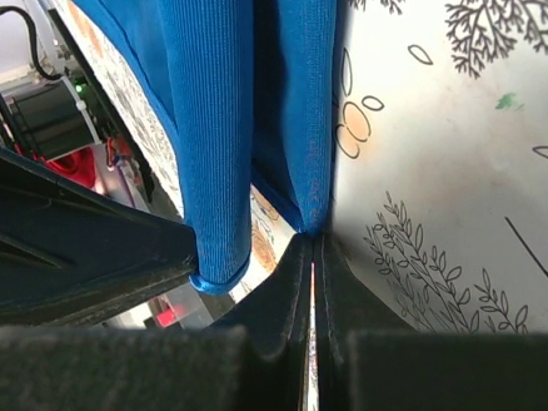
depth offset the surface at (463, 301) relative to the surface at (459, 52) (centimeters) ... 3.0
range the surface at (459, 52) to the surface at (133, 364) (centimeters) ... 6.5
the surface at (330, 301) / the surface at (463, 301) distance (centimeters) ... 3.2
